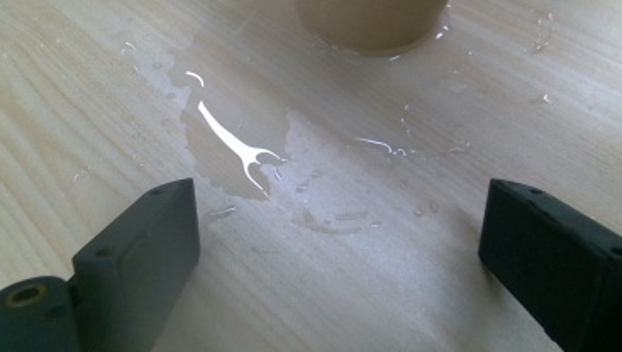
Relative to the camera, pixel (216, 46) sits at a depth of 13.6 centimetres.
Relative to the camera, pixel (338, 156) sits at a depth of 11.6 centimetres.
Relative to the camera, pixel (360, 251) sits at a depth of 10.3 centimetres.
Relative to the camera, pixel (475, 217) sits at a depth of 10.8 centimetres.
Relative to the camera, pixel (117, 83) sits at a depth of 12.9 centimetres.
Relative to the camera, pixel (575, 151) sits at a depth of 11.7 centimetres.
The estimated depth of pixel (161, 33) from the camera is 13.9 centimetres.
